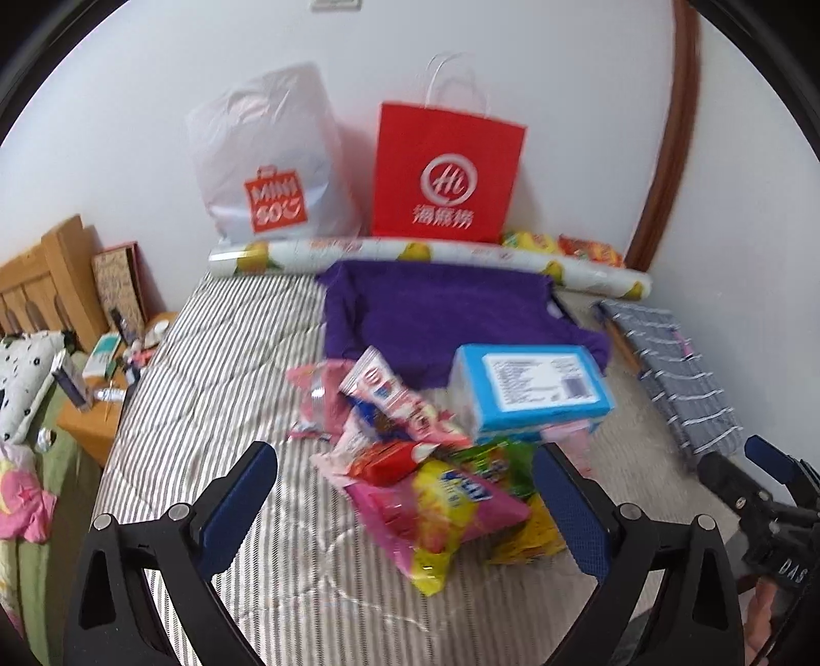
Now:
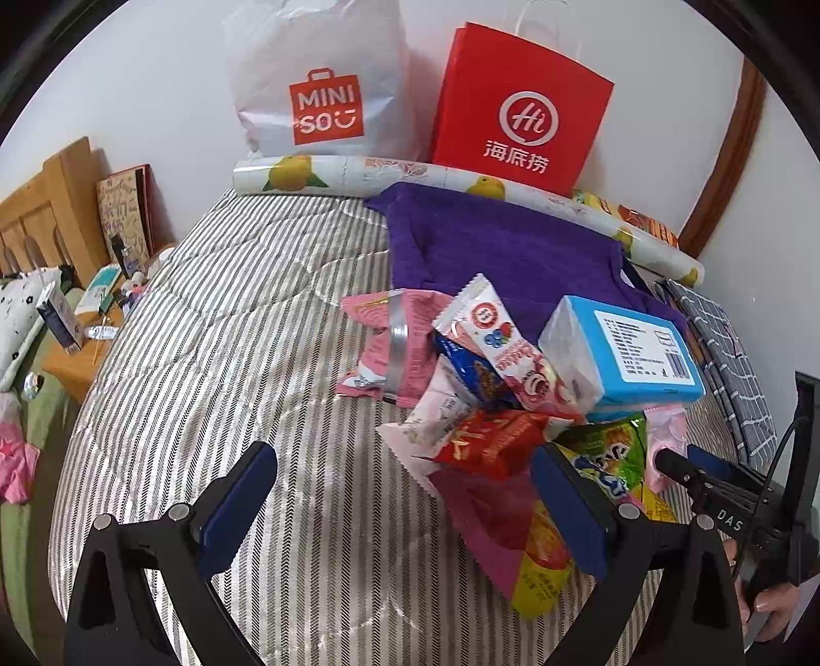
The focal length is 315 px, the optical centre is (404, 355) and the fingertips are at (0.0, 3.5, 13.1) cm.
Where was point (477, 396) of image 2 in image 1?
[377, 432]
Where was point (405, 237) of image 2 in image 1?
[335, 315]
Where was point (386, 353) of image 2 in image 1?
[313, 407]
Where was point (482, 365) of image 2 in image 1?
[379, 411]
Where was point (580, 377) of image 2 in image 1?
[471, 410]
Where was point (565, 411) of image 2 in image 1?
[450, 438]
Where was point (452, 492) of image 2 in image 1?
[360, 498]
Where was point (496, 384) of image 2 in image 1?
[391, 423]
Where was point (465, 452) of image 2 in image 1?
[358, 469]
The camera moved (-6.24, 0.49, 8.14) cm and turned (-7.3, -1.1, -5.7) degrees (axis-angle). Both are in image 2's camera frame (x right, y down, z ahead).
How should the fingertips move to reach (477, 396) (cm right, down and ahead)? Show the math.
Match in image 1: (377, 432)
Lens distortion: small
Without the rotation = (377, 432) rotated by (7.3, 1.1, 5.7) degrees = (378, 388)
Shift in x = 378 − 477 = -99 px
Pixels from centre = 378 − 404 = -26 px
Depth = (focal length × move right − pixels from centre × move ahead) / shift = (315 × (-6.24) − (-26) × 8.14) / (-99) = (-1965.6 − (-211.64)) / (-99) = -1753.96 / (-99) = 17.7 cm
Right of the camera = (x − centre x) × depth / focal length = (477 − 404) × 17.7 / 315 = 4.1 cm
Down from the camera = (y − centre y) × depth / focal length = (396 − 355) × 17.7 / 315 = 2.3 cm
Offset = (right, down, depth) − fingertips = (4.1, 2.3, 17.7) − (0.0, 3.5, 13.1) = (4.1, -1.2, 4.6) cm
Would the fingertips close on that exact spot? no
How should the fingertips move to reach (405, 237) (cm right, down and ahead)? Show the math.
Match in image 1: (335, 315)
Lens distortion: small
Without the rotation = (335, 315) rotated by (7.3, 1.1, 5.7) degrees = (346, 267)
Shift in x = 346 − 405 = -59 px
Pixels from centre = 346 − 404 = -58 px
Depth = (focal length × move right − pixels from centre × move ahead) / shift = (315 × (-6.24) − (-58) × 8.14) / (-59) = (-1965.6 − (-472.12)) / (-59) = -1493.48 / (-59) = 25.3 cm
Right of the camera ≈ 0.1 cm
Down from the camera ≈ -10.0 cm
Offset = (right, down, depth) − fingertips = (0.1, -10.0, 25.3) − (0.0, 3.5, 13.1) = (0.1, -13.5, 12.2) cm
Would the fingertips close on that exact spot? no
